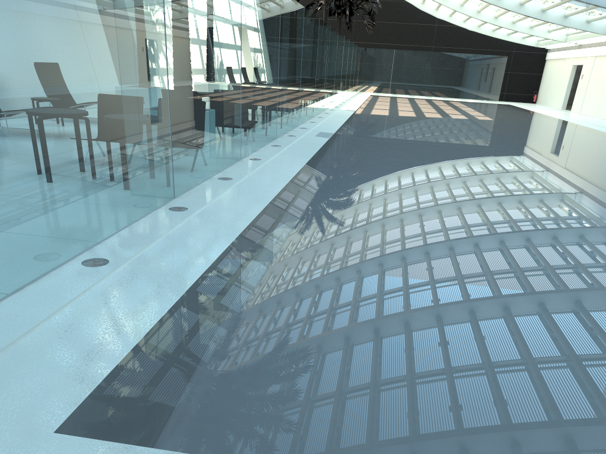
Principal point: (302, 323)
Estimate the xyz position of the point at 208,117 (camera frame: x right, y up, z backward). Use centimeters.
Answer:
(-120, 260, -654)

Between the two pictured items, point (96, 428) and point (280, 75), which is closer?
point (96, 428)

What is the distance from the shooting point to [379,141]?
1182 cm

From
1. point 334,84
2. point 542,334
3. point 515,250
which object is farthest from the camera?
point 334,84

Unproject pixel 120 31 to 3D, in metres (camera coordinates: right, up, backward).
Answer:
(-1.49, 2.39, -4.22)

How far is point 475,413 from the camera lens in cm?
251

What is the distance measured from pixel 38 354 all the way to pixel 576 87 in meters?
39.6

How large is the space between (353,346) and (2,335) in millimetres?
1964

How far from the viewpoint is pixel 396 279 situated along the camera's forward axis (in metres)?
4.07

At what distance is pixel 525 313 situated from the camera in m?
3.63

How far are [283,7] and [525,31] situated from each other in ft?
75.6

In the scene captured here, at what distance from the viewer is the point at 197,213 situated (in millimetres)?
5372

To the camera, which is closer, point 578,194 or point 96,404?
point 96,404

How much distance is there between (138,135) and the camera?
475 cm

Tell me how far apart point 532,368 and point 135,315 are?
2.40m

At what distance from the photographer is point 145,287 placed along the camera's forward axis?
3.61m

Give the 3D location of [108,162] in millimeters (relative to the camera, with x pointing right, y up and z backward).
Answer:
(-1616, 1332, -4289)

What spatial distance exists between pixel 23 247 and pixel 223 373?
68.2 inches

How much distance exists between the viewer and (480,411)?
8.30 feet

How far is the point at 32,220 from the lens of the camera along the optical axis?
11.2 feet

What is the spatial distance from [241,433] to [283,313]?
1.25 metres

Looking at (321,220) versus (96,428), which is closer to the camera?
(96,428)

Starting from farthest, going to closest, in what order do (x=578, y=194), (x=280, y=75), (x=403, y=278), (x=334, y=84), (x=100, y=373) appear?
(x=334, y=84) → (x=280, y=75) → (x=578, y=194) → (x=403, y=278) → (x=100, y=373)
